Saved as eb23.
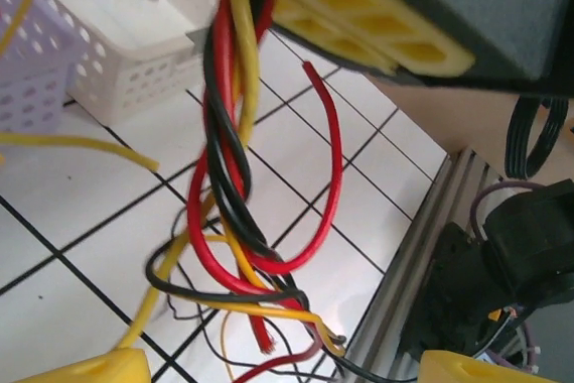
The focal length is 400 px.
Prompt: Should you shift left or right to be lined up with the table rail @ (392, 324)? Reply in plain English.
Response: With the gripper as reference, the table rail @ (392, 324) sits to the right.

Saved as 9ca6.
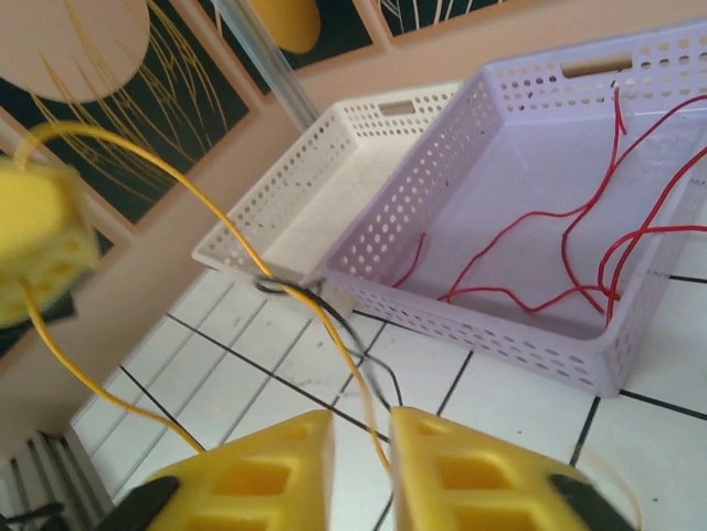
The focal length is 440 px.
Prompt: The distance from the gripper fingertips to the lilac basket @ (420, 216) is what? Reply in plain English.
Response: Distance from the claw tips to the lilac basket @ (420, 216) is estimated at 40.5 cm.

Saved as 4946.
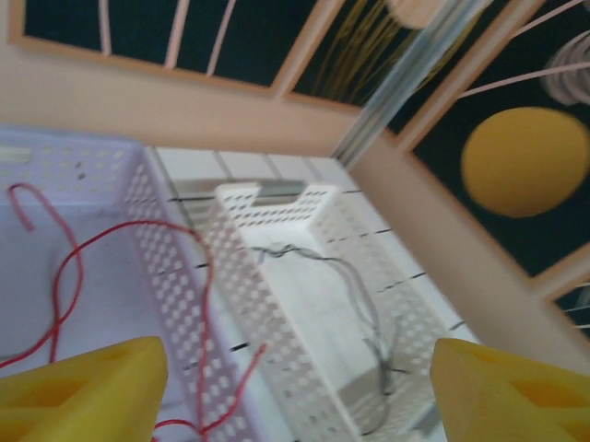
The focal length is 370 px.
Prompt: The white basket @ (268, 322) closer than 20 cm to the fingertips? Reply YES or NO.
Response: NO

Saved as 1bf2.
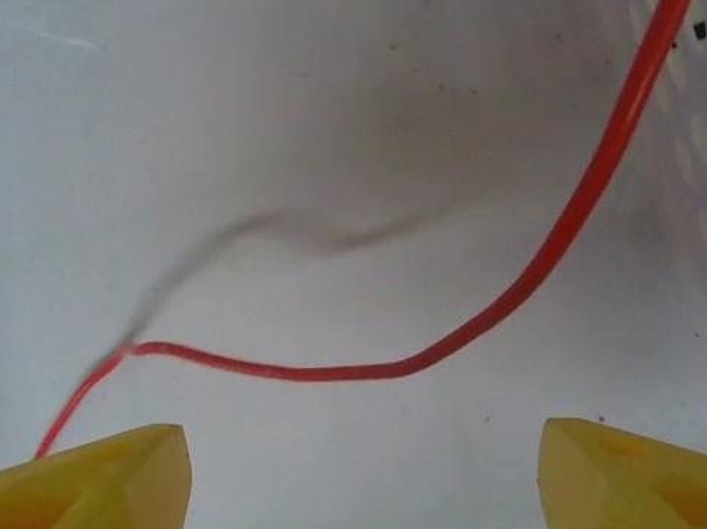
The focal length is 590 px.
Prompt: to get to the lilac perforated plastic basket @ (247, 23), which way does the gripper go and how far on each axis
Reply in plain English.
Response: I can touch the lilac perforated plastic basket @ (247, 23) with my fingertips by moving 3.3 cm to the left, 5.1 cm up and 11.7 cm forward.

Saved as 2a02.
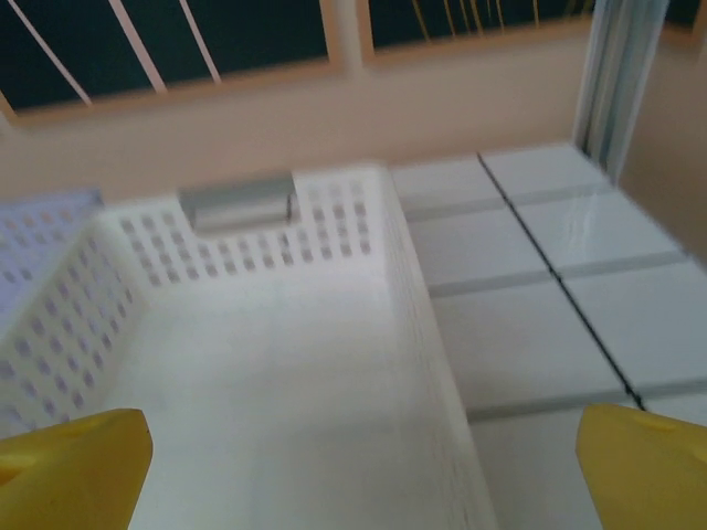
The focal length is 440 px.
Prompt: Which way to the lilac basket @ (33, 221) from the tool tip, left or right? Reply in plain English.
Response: Horizontally, the lilac basket @ (33, 221) is offset from the gripper to the left.

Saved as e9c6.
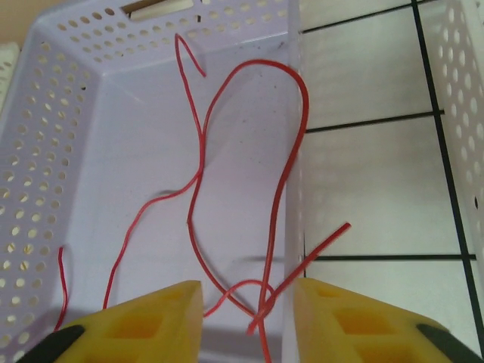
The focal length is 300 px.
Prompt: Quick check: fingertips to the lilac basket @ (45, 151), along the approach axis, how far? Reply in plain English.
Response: The forward offset of the lilac basket @ (45, 151) from the gripper's fingertips along the approach axis is 18.5 cm.

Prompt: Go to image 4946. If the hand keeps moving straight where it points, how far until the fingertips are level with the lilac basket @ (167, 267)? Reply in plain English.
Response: Depth-wise, along the approach, the lilac basket @ (167, 267) lies in front of the fingers by 20.2 cm.

